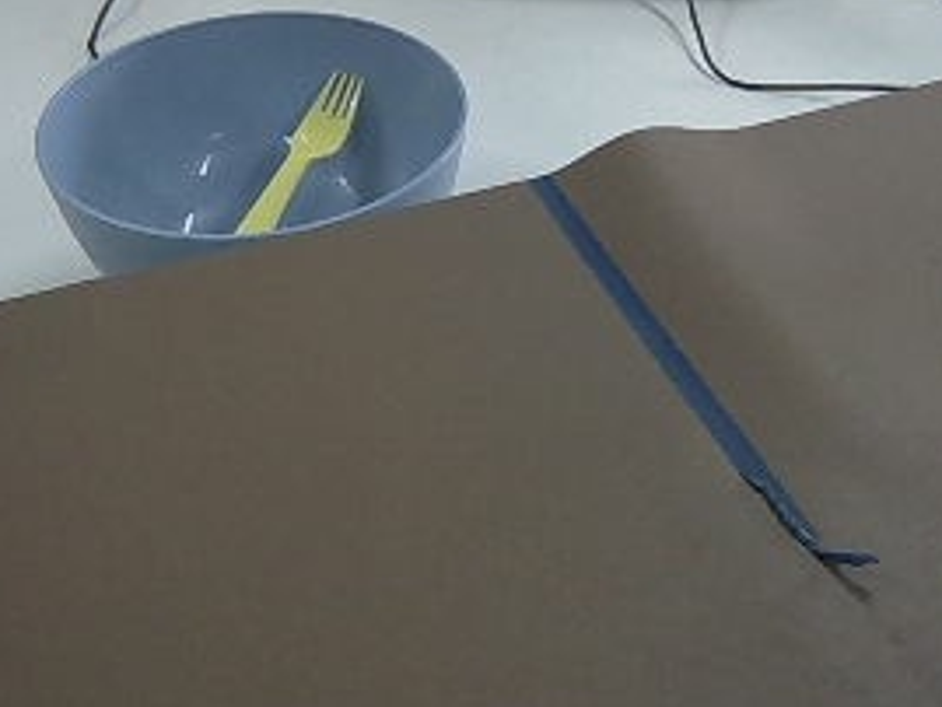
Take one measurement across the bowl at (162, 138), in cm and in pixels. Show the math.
True span ~ 19.2 cm
Edge pixels: (44, 173), (457, 80)
Span in pixels = sqrt((457 - 44)**2 + (173 - 80)**2) = 423 px
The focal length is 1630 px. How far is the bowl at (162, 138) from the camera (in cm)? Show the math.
Depth = focal length * true span / span in pixels = 1630 * 19.2 / 423 = 74.0 cm
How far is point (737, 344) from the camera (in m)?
0.588
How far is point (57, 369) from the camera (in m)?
0.588
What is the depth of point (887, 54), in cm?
95.5
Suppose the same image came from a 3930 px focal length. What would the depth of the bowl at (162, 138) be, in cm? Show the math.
Depth = focal length * true span / span in pixels = 3930 * 19.2 / 423 = 178.4 cm
